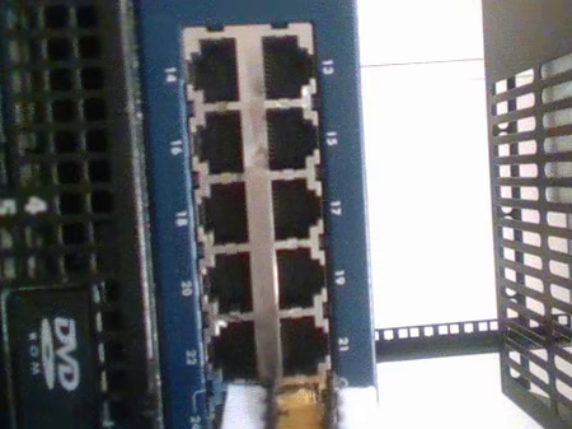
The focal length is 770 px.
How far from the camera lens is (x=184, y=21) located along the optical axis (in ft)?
0.506

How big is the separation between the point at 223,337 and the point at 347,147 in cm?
4.7

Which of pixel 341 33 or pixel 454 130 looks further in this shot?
pixel 454 130

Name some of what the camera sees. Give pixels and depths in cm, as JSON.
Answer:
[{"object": "blue switch", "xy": [343, 189], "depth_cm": 15.8}]

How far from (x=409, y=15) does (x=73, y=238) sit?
1.181m

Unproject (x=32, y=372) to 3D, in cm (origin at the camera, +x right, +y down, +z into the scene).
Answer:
(-4.7, 2.9, 14.5)

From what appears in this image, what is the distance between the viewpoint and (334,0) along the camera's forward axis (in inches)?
6.13

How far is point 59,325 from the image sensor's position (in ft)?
0.476

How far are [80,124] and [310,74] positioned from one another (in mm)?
46

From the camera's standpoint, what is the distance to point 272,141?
6.20 inches

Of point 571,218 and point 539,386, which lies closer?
point 571,218

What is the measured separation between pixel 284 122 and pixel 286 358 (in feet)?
0.159

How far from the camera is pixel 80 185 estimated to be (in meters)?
0.145

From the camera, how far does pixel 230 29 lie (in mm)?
155

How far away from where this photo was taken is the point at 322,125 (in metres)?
0.157

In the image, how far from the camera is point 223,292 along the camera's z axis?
6.26 inches

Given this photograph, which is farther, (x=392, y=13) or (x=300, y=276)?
(x=392, y=13)

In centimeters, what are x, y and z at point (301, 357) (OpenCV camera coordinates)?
(0.3, 3.0, 16.0)
